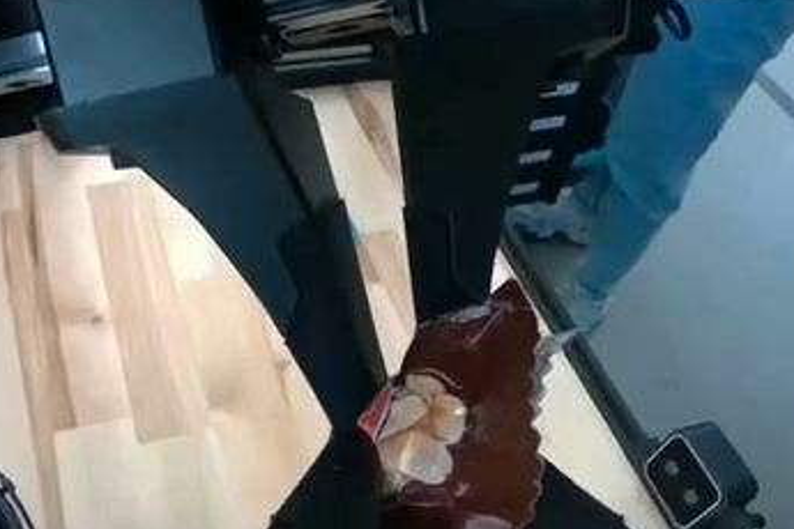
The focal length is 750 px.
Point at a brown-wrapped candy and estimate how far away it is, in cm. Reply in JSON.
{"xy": [456, 454], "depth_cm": 8.7}
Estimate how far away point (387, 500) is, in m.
0.09
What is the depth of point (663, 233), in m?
1.88
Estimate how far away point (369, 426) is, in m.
0.09
